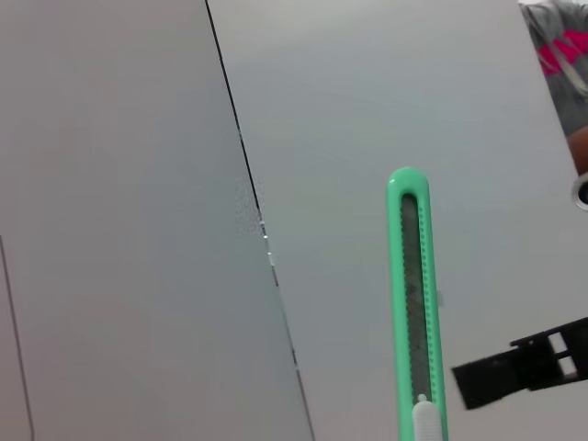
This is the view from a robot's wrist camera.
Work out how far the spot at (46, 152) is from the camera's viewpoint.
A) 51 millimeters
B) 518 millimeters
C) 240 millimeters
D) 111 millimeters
B
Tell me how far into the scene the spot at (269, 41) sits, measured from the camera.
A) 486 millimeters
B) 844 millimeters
B
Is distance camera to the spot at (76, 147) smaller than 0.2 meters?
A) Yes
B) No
B
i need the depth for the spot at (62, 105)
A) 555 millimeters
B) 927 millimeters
A
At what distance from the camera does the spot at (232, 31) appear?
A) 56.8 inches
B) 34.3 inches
B
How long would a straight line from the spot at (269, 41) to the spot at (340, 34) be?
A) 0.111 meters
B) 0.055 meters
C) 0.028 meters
A
